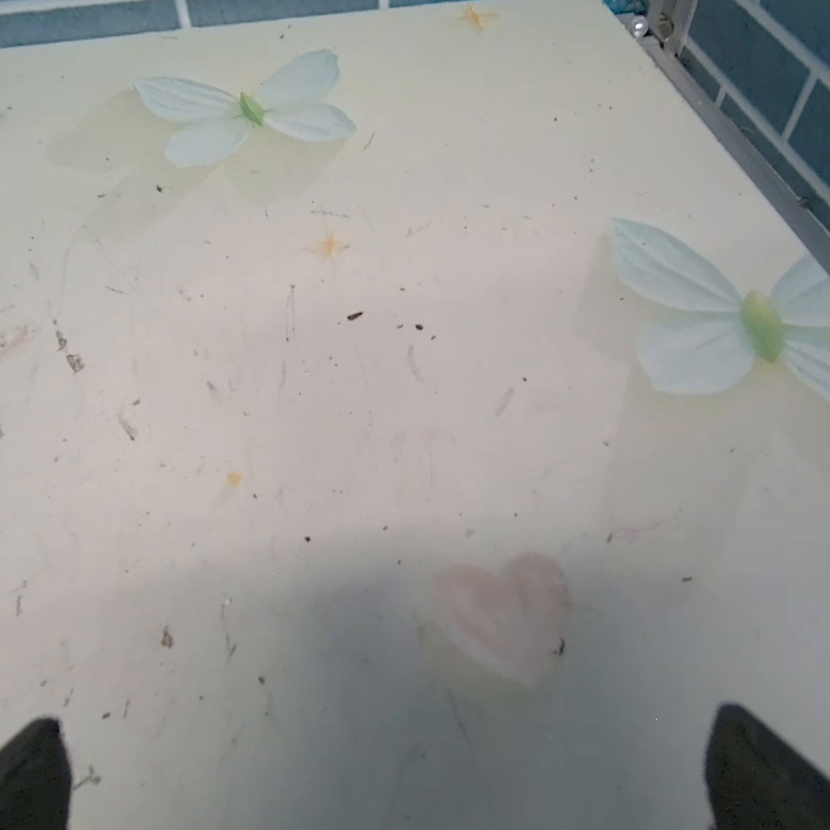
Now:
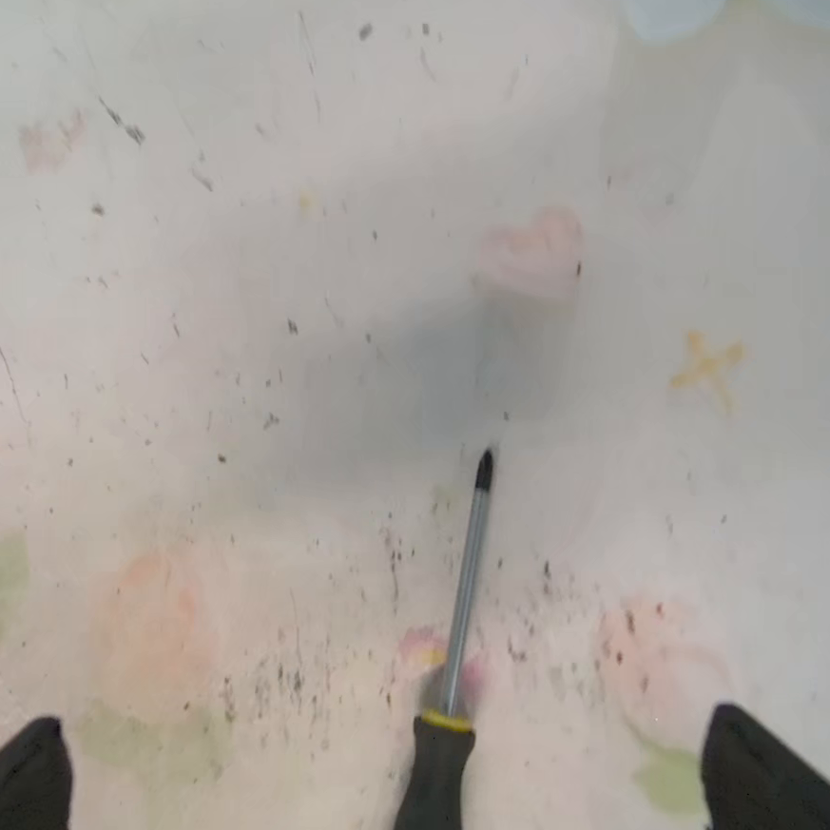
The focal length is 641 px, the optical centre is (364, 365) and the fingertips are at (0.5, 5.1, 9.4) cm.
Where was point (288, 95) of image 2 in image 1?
[254, 359]
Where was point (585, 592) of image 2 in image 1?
out of view
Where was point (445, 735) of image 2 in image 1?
out of view
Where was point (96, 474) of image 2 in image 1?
out of view
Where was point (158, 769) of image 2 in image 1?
out of view
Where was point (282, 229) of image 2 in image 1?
[198, 506]
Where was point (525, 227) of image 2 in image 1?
[497, 574]
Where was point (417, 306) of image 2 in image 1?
[339, 650]
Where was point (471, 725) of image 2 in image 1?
out of view
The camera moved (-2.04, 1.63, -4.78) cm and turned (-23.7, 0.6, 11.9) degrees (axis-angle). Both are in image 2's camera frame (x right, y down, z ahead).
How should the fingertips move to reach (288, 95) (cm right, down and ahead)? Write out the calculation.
In image 1: (254, 359)
Lens distortion: small
Corrected for the turn = (254, 359) rotated by (23.7, -0.6, -11.9) degrees = (209, 105)
Parallax in x = 209 - 288 = -79 px
Pixels from centre = 209 - 364 = -155 px
Depth = (focal length * move right - pixels from centre * move ahead) / parallax = (641 * (-2.04) - (-155) * (-4.78)) / (-79) = (-1307.64 - 740.9) / (-79) = -2048.54 / (-79) = 25.9 cm
Right of the camera ≈ -3.1 cm
Down from the camera ≈ -10.2 cm
From the fingertips = (right, down, depth) - fingertips = (-3.1, -10.2, 25.9) - (0.5, 5.1, 9.4) = (-3.6, -15.3, 16.5) cm
Between the fingers? no
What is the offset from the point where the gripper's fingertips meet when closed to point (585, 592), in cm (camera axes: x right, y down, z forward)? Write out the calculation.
In image 1: out of view, so can't triangulate
Estimated depth ≈ 19.8 cm
Right of the camera ≈ 6.8 cm
Down from the camera ≈ 6.5 cm
From the fingertips = (right, down, depth) - fingertips = (6.8, 6.5, 19.8) - (0.5, 5.1, 9.4) = (6.3, 1.4, 10.4) cm
Between the fingers? no
